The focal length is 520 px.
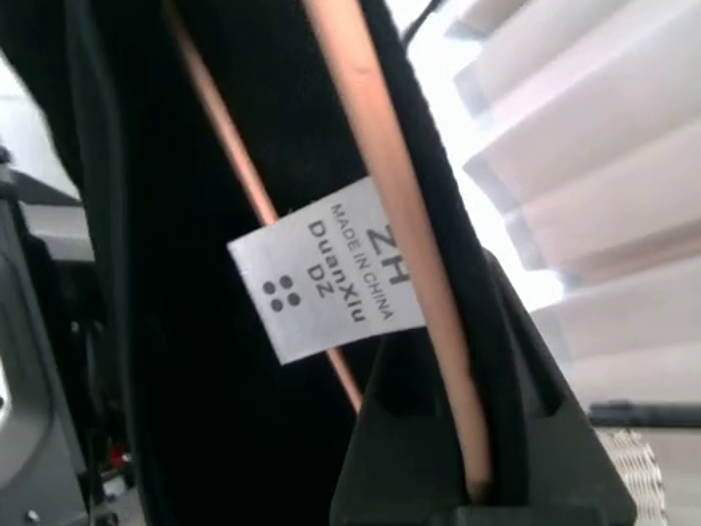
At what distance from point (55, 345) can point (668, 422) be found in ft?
2.07

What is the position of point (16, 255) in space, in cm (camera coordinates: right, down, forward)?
(-18.0, -0.4, 29.5)

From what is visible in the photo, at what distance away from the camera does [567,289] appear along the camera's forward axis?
43.40 inches

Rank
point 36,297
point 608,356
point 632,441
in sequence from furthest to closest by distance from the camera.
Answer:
point 608,356 > point 632,441 > point 36,297

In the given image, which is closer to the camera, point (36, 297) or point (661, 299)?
point (36, 297)

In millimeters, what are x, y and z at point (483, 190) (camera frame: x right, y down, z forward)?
(332, -184, 1274)

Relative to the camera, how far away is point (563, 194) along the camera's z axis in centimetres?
107.1

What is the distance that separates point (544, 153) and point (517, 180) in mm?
102

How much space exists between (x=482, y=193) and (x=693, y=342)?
1.939 feet

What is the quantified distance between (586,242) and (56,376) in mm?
998

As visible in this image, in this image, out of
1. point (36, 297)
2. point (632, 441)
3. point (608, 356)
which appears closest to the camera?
point (36, 297)

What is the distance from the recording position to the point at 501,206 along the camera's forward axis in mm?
1238

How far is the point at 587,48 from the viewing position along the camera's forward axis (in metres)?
0.97

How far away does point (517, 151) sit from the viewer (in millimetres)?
1163

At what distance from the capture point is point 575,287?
3.557ft

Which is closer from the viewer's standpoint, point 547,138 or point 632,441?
point 632,441

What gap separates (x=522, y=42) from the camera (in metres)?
1.12

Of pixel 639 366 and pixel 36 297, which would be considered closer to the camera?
pixel 36 297

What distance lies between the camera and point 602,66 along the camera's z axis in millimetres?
941

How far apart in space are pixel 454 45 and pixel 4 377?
4.272 feet

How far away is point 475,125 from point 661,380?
730 mm

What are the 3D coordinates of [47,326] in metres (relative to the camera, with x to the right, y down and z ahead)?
(-0.167, 0.035, 0.300)

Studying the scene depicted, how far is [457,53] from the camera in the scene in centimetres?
131.9
